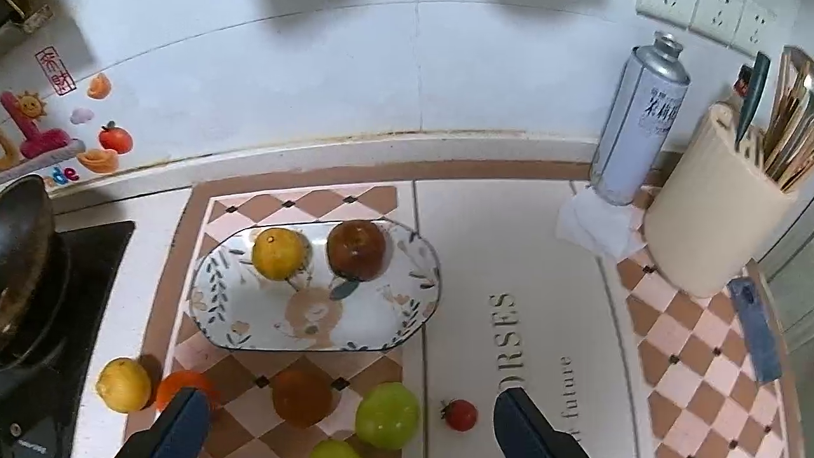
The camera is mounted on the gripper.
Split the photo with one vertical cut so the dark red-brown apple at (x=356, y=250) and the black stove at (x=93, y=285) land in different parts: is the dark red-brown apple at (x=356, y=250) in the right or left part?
Right
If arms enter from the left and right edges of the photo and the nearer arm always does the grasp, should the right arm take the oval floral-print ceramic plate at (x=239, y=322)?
No
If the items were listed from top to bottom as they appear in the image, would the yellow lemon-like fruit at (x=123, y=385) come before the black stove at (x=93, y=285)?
No
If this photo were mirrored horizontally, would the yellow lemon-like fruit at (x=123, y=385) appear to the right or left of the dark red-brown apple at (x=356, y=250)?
Right
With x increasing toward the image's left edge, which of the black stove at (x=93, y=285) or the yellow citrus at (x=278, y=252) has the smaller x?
The yellow citrus
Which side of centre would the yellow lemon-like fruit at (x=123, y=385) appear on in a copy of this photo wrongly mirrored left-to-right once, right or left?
Right
